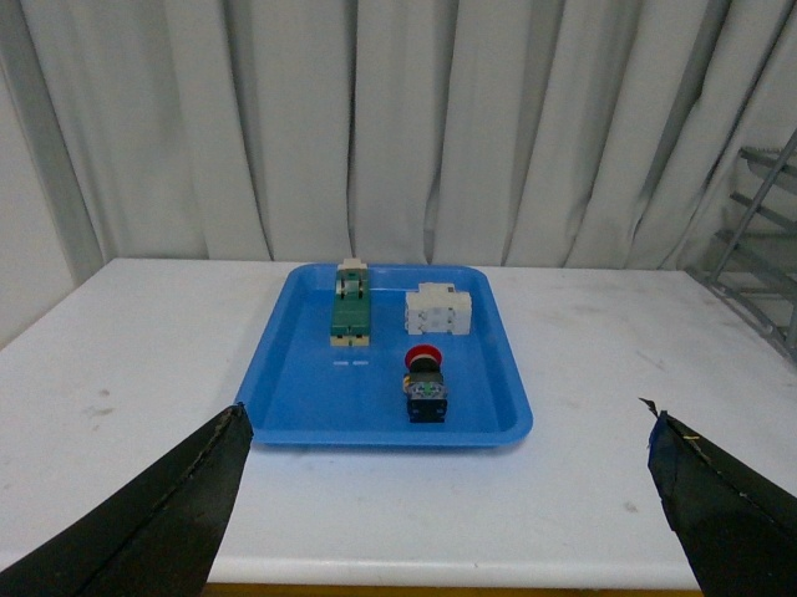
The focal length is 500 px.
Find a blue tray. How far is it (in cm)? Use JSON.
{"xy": [294, 392], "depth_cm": 49.4}
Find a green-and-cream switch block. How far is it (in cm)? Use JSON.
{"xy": [353, 304], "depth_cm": 59.1}
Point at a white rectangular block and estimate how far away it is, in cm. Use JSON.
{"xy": [436, 311], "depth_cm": 57.8}
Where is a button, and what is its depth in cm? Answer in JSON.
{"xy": [426, 384], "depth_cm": 46.1}
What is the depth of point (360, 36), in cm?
55.3
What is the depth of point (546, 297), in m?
0.672
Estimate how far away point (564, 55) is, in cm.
56.3
